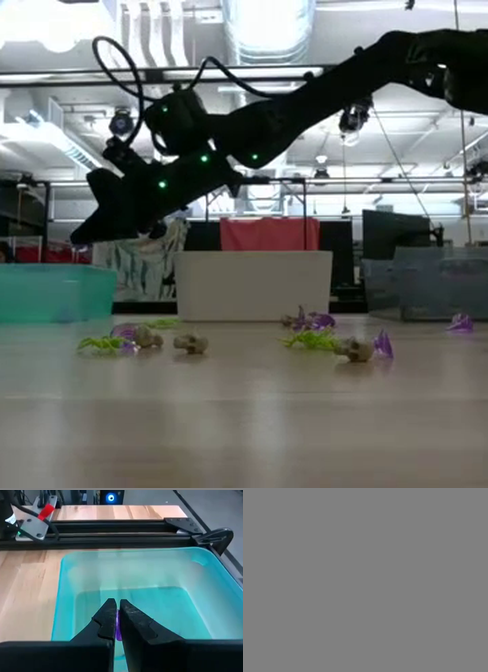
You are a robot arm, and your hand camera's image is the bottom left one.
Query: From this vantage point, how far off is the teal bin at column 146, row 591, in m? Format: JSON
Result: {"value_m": 0.25}
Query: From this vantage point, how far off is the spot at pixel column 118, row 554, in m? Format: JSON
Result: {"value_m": 0.20}
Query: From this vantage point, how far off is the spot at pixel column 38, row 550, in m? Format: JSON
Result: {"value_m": 0.29}
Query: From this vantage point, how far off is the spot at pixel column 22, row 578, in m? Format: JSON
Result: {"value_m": 0.24}
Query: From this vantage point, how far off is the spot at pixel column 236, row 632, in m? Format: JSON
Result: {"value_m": 0.18}
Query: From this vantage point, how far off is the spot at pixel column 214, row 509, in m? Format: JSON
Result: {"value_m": 2.46}
